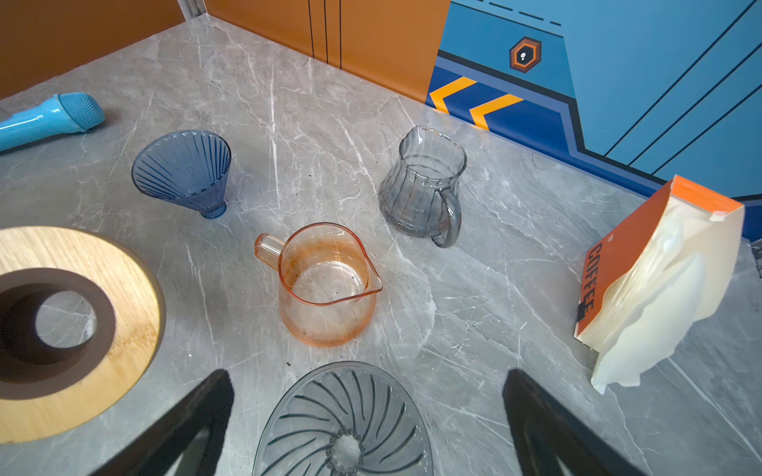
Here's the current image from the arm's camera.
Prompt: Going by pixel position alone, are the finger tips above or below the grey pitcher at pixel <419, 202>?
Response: below

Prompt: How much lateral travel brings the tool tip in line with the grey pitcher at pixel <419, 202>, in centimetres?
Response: 5.8 cm right

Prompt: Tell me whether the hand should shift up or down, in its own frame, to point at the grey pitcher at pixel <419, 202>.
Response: down

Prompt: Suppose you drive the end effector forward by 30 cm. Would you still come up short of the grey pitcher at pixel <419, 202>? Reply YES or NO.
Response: NO

